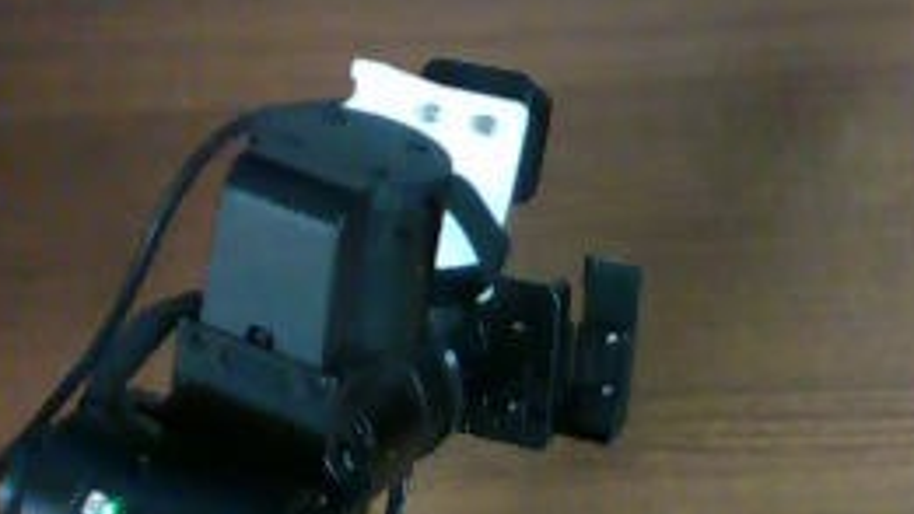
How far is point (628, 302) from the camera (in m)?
0.571
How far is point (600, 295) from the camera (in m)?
0.574
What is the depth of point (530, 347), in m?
0.560
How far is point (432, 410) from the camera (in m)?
0.519
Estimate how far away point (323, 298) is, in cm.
42.9
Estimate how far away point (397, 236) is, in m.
0.446
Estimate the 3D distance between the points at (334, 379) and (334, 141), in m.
0.069
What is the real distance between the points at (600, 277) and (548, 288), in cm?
2.9
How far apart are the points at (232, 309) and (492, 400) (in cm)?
14.6
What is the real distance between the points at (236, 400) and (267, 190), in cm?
6.4
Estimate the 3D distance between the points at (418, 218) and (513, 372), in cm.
12.4
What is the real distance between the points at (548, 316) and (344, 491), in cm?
13.0
